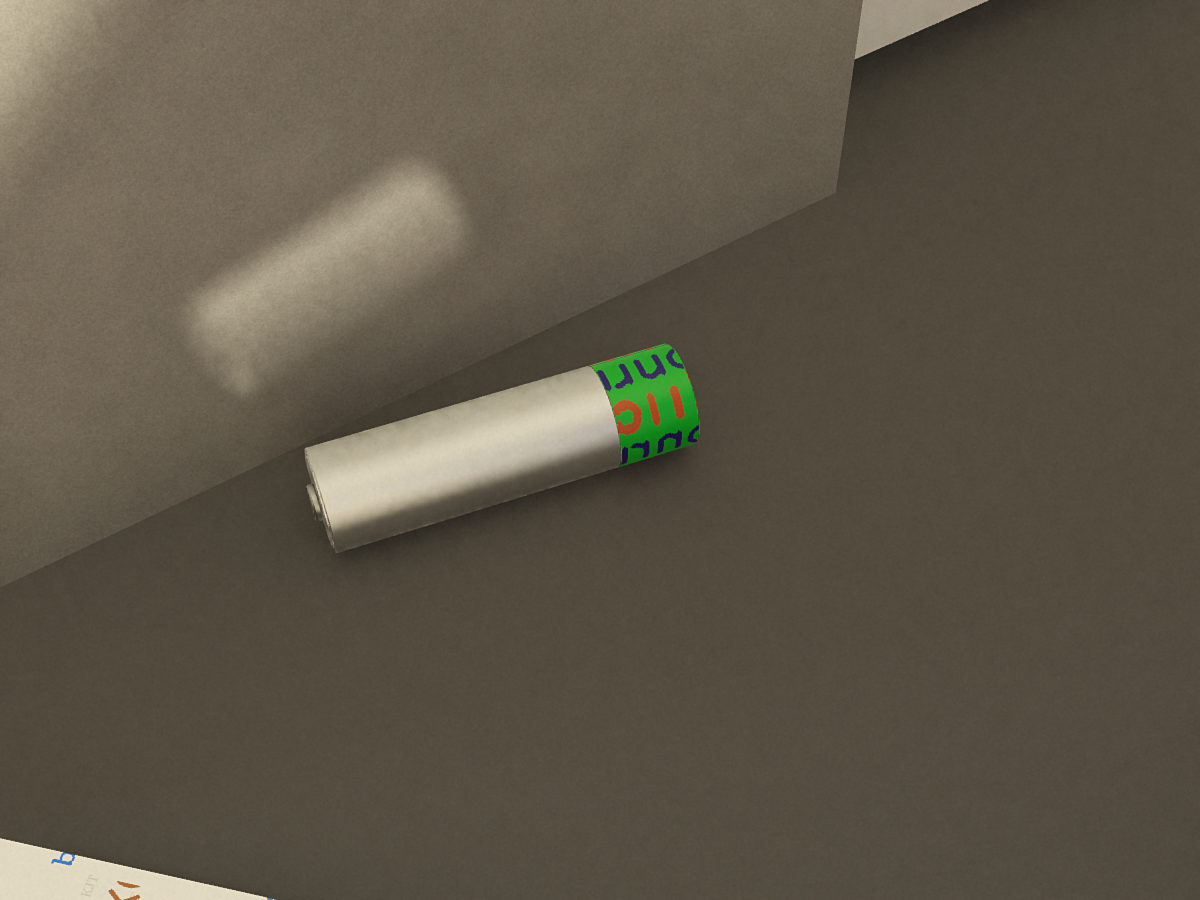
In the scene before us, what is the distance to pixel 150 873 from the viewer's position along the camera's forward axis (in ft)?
0.75

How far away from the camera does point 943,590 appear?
0.27 metres

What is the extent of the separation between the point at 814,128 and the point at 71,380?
14.5 centimetres

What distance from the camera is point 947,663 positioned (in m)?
0.27

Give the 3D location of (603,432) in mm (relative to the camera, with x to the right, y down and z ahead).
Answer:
(1, -3, 275)

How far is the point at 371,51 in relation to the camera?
240 millimetres

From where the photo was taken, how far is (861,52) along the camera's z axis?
338 mm

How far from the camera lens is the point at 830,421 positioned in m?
0.29

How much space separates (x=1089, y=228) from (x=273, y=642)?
6.94 inches

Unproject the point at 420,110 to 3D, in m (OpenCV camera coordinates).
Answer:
(-0.028, -0.052, 0.253)

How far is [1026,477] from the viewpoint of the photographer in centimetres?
28.7

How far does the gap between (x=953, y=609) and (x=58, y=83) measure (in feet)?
0.52

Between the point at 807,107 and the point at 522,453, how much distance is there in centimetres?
8.9

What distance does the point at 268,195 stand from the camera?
0.25 m

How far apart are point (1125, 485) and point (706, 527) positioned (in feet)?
0.24

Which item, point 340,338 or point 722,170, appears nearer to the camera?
point 340,338

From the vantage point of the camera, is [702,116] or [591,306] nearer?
[702,116]

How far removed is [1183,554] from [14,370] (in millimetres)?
190

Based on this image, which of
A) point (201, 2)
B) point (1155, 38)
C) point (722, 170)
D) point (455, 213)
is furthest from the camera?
point (1155, 38)

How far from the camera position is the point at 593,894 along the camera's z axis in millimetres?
241

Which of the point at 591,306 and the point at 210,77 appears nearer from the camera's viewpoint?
the point at 210,77

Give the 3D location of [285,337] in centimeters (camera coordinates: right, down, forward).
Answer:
(-5.2, -1.9, 27.2)

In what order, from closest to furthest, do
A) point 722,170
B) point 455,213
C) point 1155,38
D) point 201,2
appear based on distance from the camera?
1. point 201,2
2. point 455,213
3. point 722,170
4. point 1155,38
